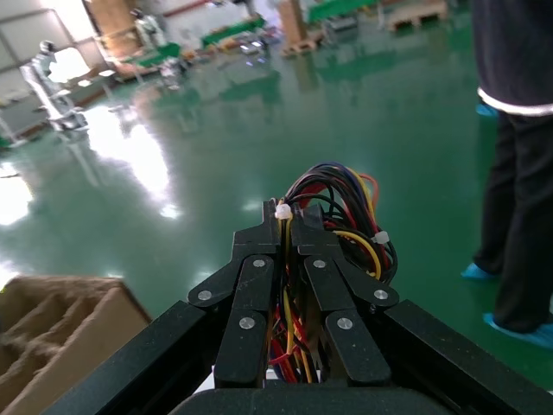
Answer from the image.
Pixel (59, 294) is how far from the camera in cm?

Roughly 56.4 centimetres

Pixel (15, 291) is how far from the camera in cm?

Roughly 59.3 centimetres

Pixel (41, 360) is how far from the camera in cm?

Roughly 47.4 centimetres

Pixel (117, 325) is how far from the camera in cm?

Roughly 47.5 centimetres

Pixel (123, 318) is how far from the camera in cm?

Roughly 48.5 centimetres

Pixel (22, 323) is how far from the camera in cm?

Roughly 53.9 centimetres

